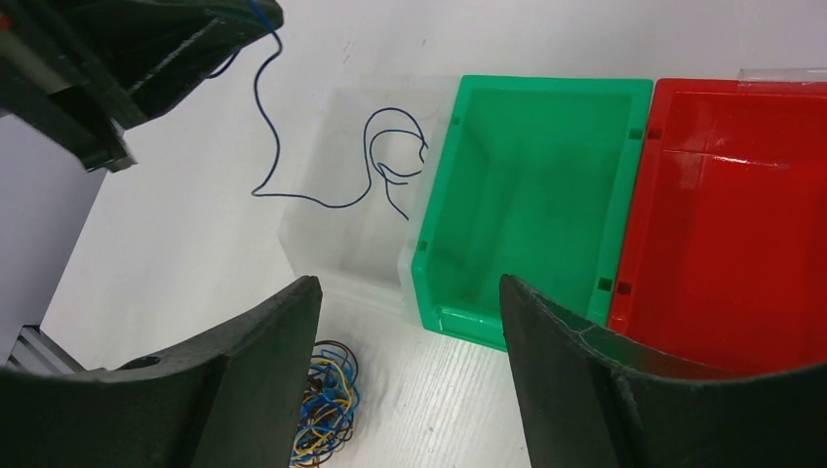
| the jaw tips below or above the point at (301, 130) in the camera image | Below |
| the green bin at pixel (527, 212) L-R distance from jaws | Right by 9 cm |
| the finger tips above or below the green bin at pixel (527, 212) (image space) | Below |
